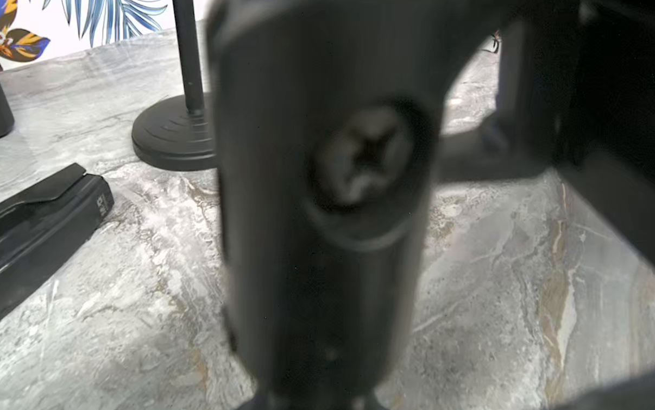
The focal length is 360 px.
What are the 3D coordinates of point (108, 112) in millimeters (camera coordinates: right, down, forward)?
(-222, -88, 360)

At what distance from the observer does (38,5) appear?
460 millimetres

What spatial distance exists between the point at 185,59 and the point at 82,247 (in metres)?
0.158

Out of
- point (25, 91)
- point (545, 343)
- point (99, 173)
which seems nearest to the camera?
point (545, 343)

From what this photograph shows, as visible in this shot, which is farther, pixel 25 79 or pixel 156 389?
pixel 25 79

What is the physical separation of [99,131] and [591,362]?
0.398 m

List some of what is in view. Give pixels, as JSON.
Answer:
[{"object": "cross-head screw", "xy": [363, 159]}]

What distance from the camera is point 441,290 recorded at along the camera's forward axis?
8.63 inches

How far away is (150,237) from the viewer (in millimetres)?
237

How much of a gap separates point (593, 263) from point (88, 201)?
0.327m

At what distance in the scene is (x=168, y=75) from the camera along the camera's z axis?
1.422ft

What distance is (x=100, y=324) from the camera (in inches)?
7.45

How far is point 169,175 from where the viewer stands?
0.288 metres

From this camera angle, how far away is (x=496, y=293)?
22.0 cm

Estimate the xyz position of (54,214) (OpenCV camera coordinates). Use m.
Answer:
(-0.162, 0.005, 0.212)

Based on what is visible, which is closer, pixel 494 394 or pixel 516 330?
pixel 494 394

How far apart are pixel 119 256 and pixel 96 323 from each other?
0.148ft

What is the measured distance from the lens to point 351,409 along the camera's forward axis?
0.069 m
